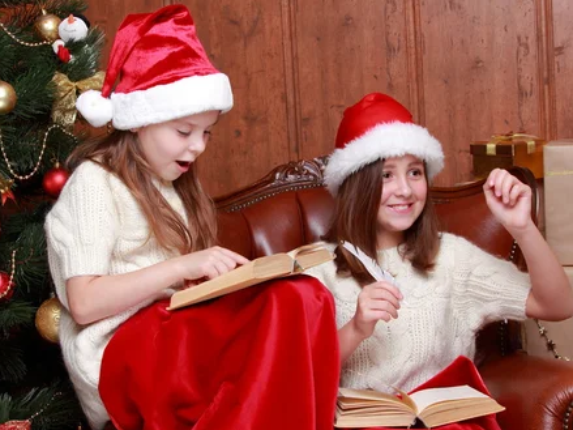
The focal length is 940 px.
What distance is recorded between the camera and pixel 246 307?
164cm

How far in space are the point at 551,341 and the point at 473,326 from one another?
54 cm

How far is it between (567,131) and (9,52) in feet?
5.55

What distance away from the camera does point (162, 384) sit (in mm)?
1666

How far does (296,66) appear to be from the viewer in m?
3.05

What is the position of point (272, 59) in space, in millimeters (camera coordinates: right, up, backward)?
(-47, 506, -3056)

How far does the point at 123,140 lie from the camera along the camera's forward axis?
6.24ft

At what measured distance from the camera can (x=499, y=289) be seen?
2040 mm

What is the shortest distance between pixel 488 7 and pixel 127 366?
1.76 meters

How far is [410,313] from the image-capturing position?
203cm

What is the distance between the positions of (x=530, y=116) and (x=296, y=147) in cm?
74

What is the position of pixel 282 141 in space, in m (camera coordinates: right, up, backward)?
(-0.01, 0.24, -3.09)

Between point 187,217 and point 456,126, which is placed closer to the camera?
point 187,217

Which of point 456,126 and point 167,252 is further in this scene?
point 456,126

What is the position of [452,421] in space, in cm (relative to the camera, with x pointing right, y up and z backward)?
(30, -38, -174)

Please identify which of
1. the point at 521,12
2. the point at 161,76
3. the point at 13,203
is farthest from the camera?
the point at 521,12

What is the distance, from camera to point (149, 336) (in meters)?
1.70

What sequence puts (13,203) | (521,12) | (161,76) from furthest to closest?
(521,12) > (13,203) > (161,76)

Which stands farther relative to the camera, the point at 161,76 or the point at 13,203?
the point at 13,203

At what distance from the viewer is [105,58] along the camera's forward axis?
10.3ft

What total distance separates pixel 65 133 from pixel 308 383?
3.16 feet

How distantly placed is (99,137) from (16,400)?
0.64 meters

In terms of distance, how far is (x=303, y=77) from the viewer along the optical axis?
305cm
